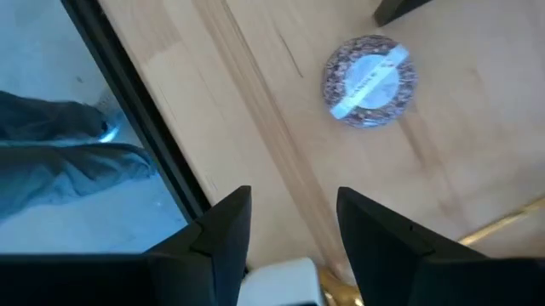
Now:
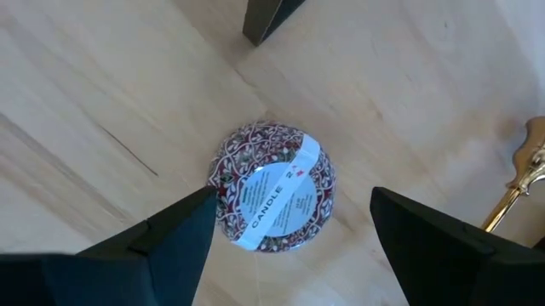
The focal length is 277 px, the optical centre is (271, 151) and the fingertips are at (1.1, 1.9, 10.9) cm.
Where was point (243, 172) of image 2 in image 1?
[353, 57]
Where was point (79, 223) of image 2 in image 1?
[248, 99]
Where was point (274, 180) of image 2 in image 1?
[372, 67]
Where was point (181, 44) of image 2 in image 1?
out of view
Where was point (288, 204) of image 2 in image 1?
[377, 86]
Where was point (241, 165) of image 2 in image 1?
[352, 51]
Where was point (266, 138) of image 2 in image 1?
[373, 38]
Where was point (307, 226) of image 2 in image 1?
[388, 106]
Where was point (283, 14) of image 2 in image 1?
out of view
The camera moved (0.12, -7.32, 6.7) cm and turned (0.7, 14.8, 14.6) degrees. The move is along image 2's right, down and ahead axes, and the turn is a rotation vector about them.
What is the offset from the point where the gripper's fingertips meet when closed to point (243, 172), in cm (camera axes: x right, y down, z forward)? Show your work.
In image 1: (353, 57)
Lens distortion: small
Corrected for the turn = (353, 57) rotated by (-0.7, -14.8, -14.6) degrees = (255, 55)
Disparity in y = 55 - 172 = -117 px
Pixels from centre = 55 - 151 = -96 px
Depth = (focal length × move down - pixels from centre × move ahead) / disparity = (277 × (-7.32) - (-96) × 6.7) / (-117) = (-2027.64 - (-643.2)) / (-117) = -1384.44 / (-117) = 11.8 cm
Right of the camera = (x - centre x) × depth / focal length = (243 - 271) × 11.8 / 277 = -1.2 cm
Down from the camera = (y - centre y) × depth / focal length = (172 - 151) × 11.8 / 277 = 0.9 cm
From the fingertips = (right, down, depth) - fingertips = (-1.2, 0.9, 11.8) - (1.1, 1.9, 10.9) = (-2.3, -1.0, 0.9) cm
Between the fingers? maybe
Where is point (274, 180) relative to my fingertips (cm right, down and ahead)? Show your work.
In image 1: (372, 67)
Lens distortion: small
Corrected for the turn = (372, 67) rotated by (-0.7, -14.8, -14.6) degrees = (275, 62)
Disparity in y = 62 - 180 = -118 px
Pixels from centre = 62 - 151 = -89 px
Depth = (focal length × move down - pixels from centre × move ahead) / disparity = (277 × (-7.32) - (-89) × 6.7) / (-118) = (-2027.64 - (-596.3)) / (-118) = -1431.34 / (-118) = 12.1 cm
Right of the camera = (x - centre x) × depth / focal length = (274 - 271) × 12.1 / 277 = 0.1 cm
Down from the camera = (y - centre y) × depth / focal length = (180 - 151) × 12.1 / 277 = 1.3 cm
From the fingertips = (right, down, depth) - fingertips = (0.1, 1.3, 12.1) - (1.1, 1.9, 10.9) = (-1.0, -0.6, 1.2) cm
Between the fingers? maybe
